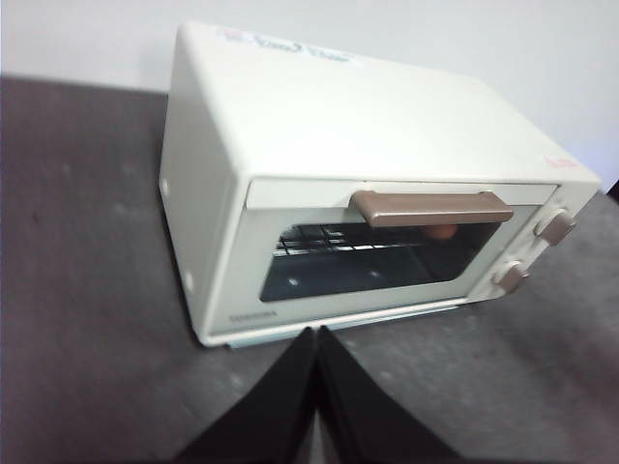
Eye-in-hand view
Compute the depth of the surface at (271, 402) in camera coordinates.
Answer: 8.2 centimetres
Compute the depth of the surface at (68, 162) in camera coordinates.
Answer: 51.1 centimetres
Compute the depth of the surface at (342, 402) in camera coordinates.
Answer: 8.1 centimetres
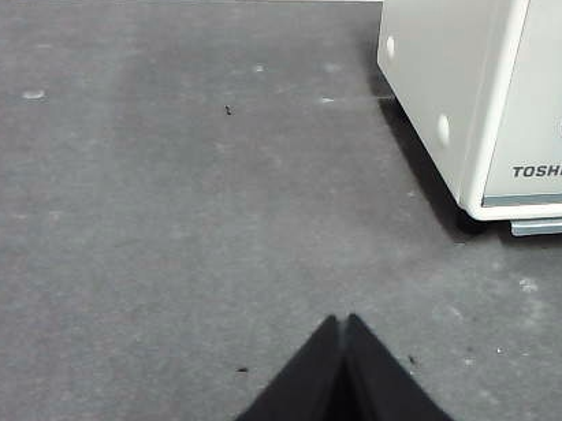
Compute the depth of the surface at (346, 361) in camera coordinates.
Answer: 10.3 centimetres
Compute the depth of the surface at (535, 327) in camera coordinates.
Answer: 28.9 centimetres
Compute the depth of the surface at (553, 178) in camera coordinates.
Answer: 30.5 centimetres
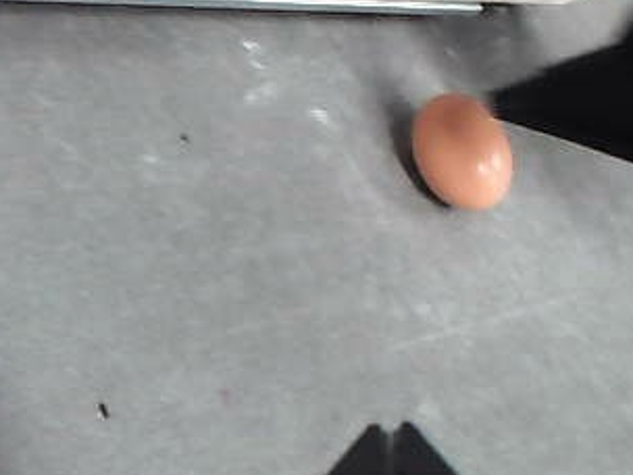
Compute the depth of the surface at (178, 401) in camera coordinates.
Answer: 33.3 centimetres
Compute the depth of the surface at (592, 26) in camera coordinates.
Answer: 59.4 centimetres
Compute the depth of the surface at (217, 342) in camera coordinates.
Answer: 35.2 centimetres
